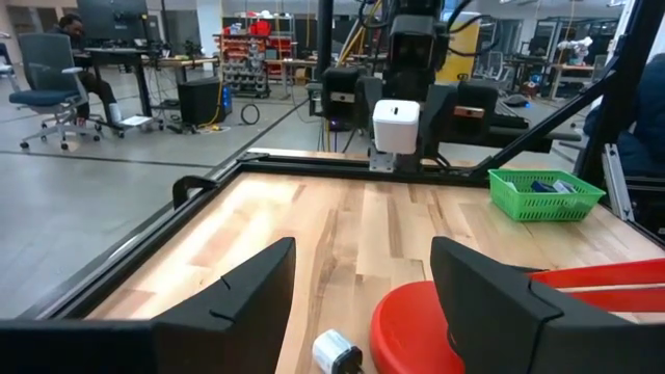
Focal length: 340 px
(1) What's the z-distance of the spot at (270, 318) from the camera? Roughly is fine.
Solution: 0.08 metres from the camera.
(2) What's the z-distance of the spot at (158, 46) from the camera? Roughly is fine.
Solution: 3.65 metres from the camera.
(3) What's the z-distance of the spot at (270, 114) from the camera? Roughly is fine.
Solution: 4.76 metres from the camera.
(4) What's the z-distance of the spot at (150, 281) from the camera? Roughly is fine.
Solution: 0.40 metres from the camera.
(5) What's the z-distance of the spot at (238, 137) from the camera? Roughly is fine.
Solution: 3.83 metres from the camera.
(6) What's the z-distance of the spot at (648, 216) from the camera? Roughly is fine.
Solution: 0.66 metres from the camera.
